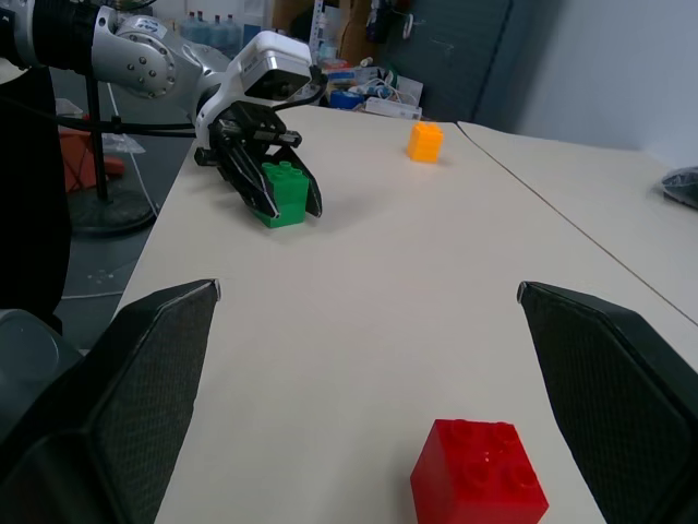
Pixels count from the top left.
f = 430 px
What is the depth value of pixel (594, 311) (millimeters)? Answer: That's 75 millimeters.
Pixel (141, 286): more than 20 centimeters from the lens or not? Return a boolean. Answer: True
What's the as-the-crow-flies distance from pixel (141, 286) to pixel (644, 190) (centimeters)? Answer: I get 64.0 centimeters.
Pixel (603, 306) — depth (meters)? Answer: It's roughly 0.077 meters from the lens.
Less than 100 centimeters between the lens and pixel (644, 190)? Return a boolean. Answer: True
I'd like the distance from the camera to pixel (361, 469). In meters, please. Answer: It's about 0.172 meters away.
